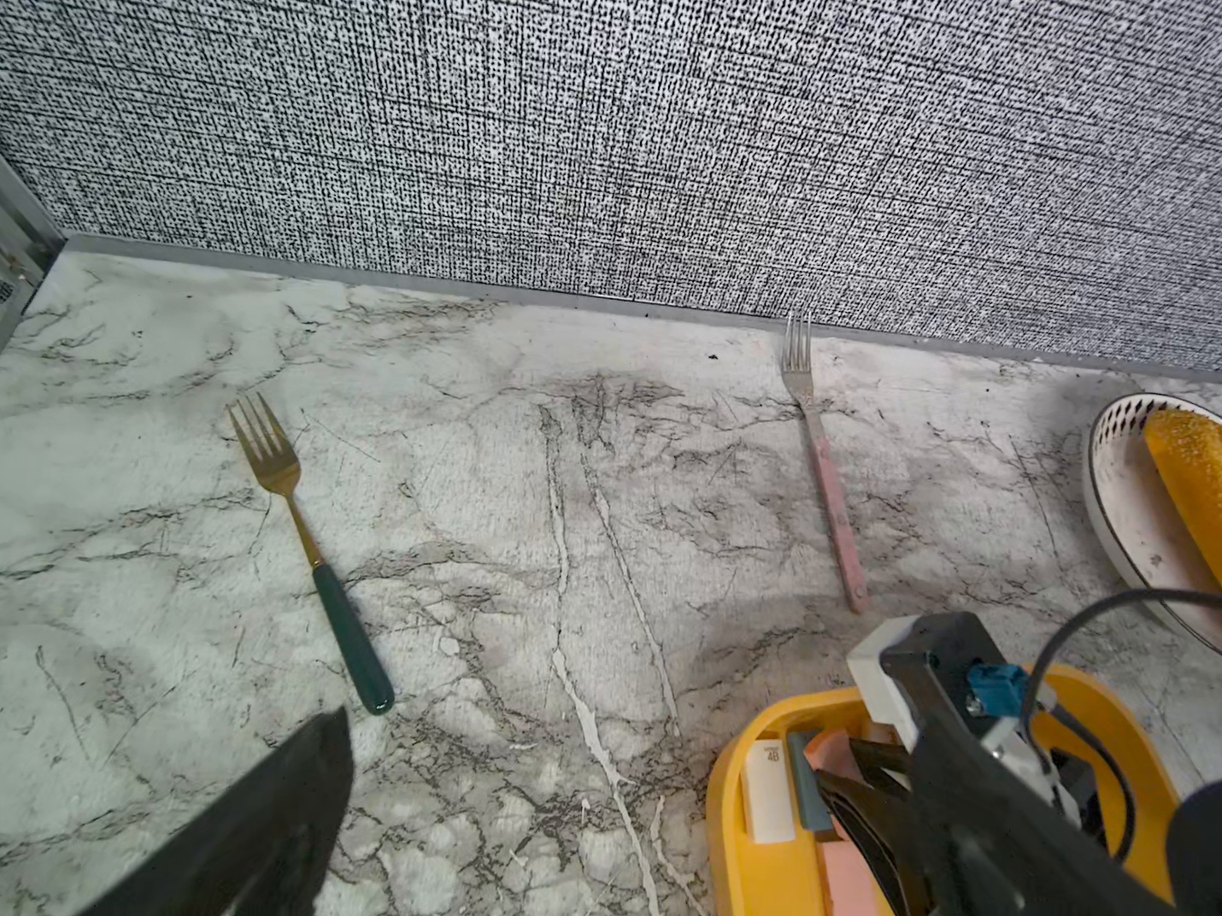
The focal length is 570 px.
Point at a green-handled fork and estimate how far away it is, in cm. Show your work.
Position in the image: (267, 446)
Edge pixels: (246, 400), (386, 711)
Size in pixels = √((386 - 246)² + (711 - 400)²) = 341 px
Real size ≈ 19.7 cm
Distance = focal length × real size / size in pixels = 570 × 19.7 / 341 = 32.9 cm
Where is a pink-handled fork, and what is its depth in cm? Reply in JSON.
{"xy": [796, 347], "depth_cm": 45.4}
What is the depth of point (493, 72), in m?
0.339
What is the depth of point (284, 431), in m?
0.350
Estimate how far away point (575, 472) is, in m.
0.375
